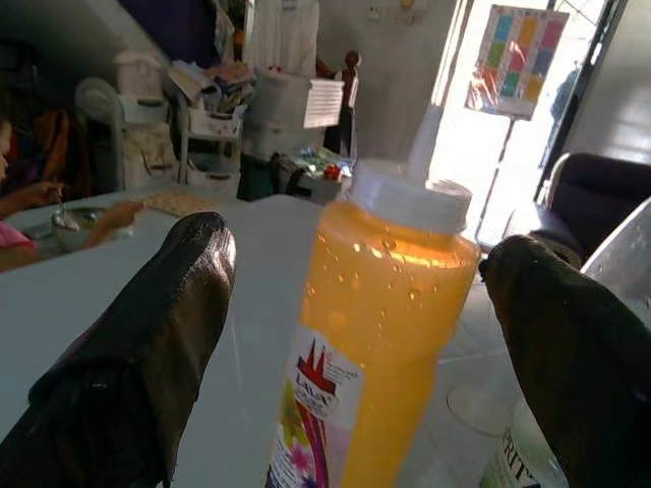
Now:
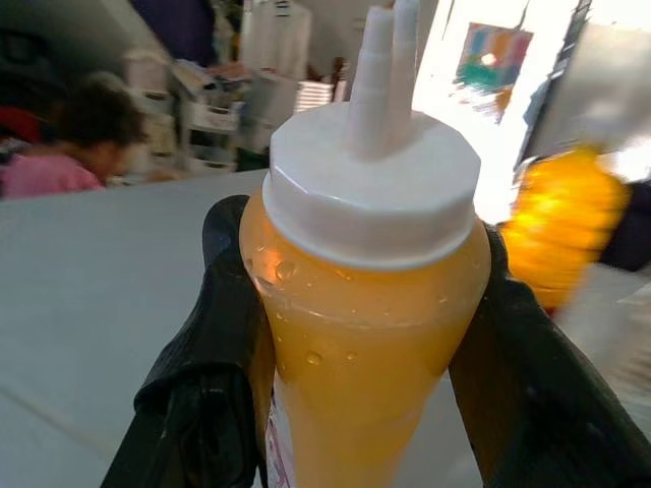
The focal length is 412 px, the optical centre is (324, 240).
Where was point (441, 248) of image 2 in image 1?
moved
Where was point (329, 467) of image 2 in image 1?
out of view
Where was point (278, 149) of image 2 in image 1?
moved
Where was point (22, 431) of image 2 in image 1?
out of view
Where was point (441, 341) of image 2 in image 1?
on the gripper
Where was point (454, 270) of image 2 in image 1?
moved
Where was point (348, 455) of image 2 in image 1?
out of view
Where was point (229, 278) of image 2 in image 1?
on the gripper
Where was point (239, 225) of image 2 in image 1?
on the gripper
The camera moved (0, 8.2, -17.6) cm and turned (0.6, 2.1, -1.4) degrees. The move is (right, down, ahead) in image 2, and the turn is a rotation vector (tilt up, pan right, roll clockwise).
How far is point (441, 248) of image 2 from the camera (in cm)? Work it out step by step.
Match in image 1: it moved, so can't triangulate
Estimated depth: about 6.2 cm
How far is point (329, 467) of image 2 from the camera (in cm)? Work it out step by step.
Match in image 1: out of view, so can't triangulate
Estimated depth: about 9.3 cm
